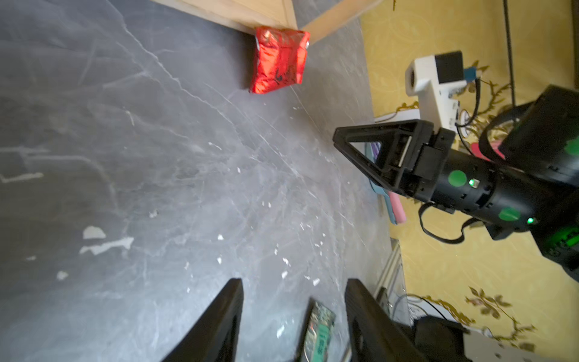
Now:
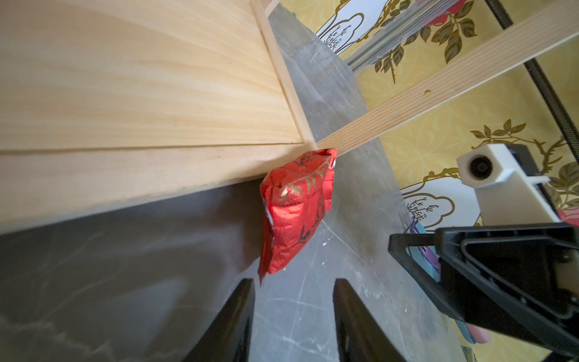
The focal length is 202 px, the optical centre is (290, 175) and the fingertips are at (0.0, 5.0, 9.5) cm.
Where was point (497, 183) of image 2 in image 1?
[419, 92]
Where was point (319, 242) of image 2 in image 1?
[291, 105]
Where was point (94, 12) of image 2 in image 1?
out of view
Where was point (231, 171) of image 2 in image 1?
[237, 18]
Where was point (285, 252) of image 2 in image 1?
[265, 81]
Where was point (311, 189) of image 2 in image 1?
[285, 44]
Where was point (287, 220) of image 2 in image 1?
[267, 58]
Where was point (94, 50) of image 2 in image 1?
out of view
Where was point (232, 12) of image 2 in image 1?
out of view
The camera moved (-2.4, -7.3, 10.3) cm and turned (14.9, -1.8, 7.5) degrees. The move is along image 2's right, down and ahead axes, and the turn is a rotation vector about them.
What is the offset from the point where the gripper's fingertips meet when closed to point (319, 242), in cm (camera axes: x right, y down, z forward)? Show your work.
Match in image 1: (291, 105)
Lens distortion: small, but non-square pixels can throw off triangulation
Depth ≈ 18.6 cm
Right of the camera ≈ 2.7 cm
Down from the camera ≈ 5.7 cm
From the fingertips = (right, down, depth) − fingertips = (2.7, 5.7, 18.6) − (0.0, 5.0, 9.5) = (2.7, 0.7, 9.1) cm
Between the fingers? no
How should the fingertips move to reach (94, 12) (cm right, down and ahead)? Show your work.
Match in image 1: out of view, so can't triangulate
Depth ≈ 8.9 cm
Right of the camera ≈ -8.6 cm
Down from the camera ≈ -6.7 cm
From the fingertips = (right, down, depth) − fingertips = (-8.6, -6.7, 8.9) − (0.0, 5.0, 9.5) = (-8.6, -11.7, -0.6) cm
Between the fingers? no
